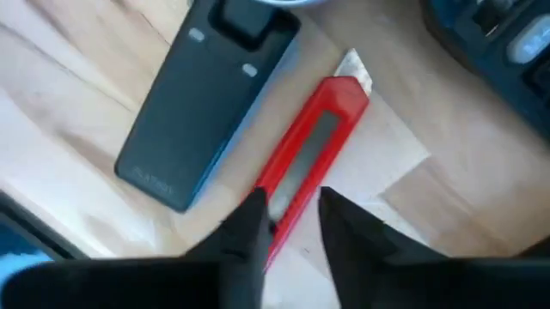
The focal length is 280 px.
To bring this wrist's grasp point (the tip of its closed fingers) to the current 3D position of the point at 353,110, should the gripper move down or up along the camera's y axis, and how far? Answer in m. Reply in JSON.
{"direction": "up", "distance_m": 0.039}

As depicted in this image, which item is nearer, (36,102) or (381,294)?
(381,294)

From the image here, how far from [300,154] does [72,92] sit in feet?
0.39

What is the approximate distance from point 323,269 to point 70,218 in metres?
0.15

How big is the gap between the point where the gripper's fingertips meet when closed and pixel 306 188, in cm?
2.9

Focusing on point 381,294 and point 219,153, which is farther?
point 219,153

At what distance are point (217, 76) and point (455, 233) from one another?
0.475 ft

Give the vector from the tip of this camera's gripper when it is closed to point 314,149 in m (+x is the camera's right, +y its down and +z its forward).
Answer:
(0.008, -0.021, 0.022)

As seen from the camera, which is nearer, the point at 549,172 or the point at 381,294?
the point at 381,294

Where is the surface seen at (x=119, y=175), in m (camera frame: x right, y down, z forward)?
(-0.080, 0.010, 0.141)

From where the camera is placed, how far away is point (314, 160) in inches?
5.21

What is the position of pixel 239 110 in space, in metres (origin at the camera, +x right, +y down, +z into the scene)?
(-0.016, -0.020, 0.126)

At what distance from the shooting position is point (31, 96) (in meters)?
0.14

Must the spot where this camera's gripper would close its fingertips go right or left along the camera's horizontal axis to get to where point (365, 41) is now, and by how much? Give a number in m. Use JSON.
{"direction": "right", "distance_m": 0.029}

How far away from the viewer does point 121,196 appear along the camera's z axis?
6.07 inches

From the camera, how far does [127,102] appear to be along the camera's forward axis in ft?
0.45

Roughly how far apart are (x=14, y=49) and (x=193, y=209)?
0.12 m

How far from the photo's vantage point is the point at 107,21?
0.13m

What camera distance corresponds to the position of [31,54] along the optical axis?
133 mm

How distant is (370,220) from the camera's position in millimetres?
76

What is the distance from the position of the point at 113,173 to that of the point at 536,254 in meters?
0.23

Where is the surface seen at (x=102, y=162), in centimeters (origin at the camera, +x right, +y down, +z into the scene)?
(-9.3, 0.4, 14.9)

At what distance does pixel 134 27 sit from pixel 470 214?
18.9 centimetres

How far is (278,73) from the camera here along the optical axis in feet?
0.42

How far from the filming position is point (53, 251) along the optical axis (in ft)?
0.55
